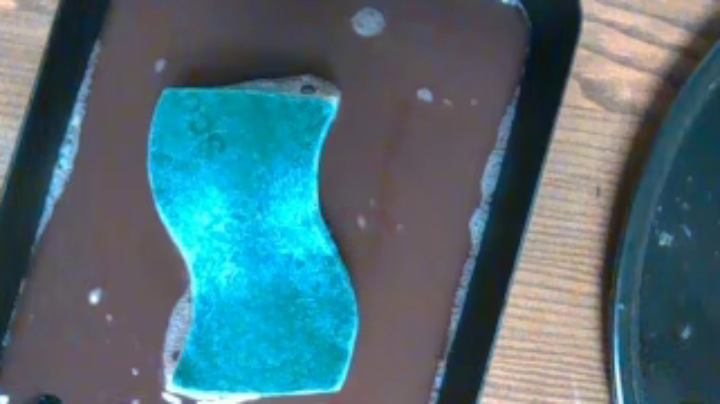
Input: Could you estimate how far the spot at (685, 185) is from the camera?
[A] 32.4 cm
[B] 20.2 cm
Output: A
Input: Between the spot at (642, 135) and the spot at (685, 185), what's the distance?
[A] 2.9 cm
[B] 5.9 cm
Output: A
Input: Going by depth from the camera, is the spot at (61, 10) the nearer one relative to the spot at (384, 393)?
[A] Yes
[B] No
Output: A
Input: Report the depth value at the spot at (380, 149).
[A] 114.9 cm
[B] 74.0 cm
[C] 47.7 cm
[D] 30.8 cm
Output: D
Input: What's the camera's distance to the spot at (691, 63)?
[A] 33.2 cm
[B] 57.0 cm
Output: A
